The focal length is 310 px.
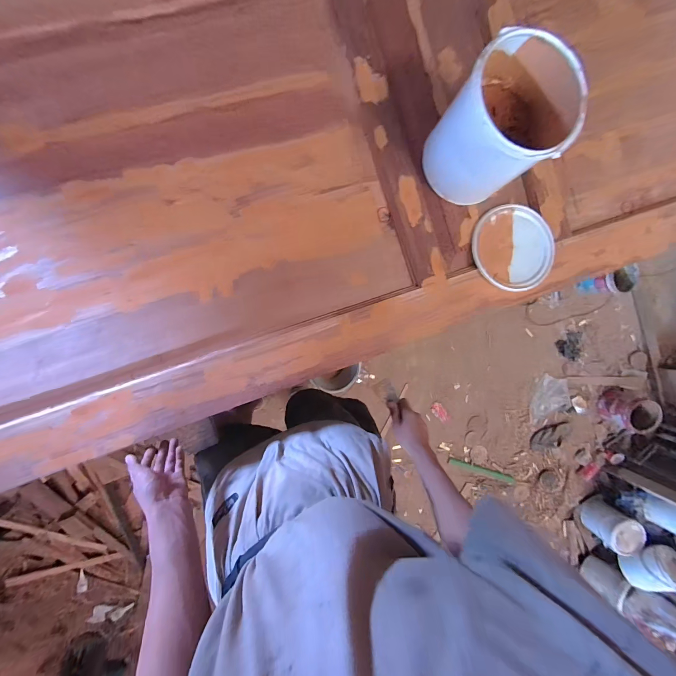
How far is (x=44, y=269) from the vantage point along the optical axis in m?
0.542

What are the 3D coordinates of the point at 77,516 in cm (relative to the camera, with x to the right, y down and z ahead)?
(-104.0, 71.0, 122.0)

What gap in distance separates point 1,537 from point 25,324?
48.68 inches

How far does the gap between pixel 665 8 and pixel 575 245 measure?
569 mm

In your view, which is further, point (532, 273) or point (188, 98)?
point (532, 273)

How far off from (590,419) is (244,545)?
2.129 m

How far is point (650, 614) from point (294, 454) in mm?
2382

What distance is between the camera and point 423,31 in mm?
624

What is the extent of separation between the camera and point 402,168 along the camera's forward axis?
60.7 cm

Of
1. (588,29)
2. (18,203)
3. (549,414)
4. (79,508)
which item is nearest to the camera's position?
(18,203)

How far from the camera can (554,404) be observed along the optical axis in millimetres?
1716

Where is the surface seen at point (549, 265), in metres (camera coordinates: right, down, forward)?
(0.445, -0.152, 0.644)

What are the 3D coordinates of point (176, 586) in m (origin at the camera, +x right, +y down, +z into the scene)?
(-0.200, 0.306, 0.378)

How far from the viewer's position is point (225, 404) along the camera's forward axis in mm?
574

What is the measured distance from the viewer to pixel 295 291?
1.950 ft

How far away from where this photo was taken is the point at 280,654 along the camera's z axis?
0.235 metres

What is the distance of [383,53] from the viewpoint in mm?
617

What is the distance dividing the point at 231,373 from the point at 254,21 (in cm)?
66.6

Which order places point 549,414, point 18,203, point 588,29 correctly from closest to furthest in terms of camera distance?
point 18,203
point 588,29
point 549,414

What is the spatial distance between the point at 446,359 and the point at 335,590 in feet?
4.665

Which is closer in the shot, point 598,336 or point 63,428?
point 63,428

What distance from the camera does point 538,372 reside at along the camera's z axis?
1.695 m

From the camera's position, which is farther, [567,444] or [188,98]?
[567,444]
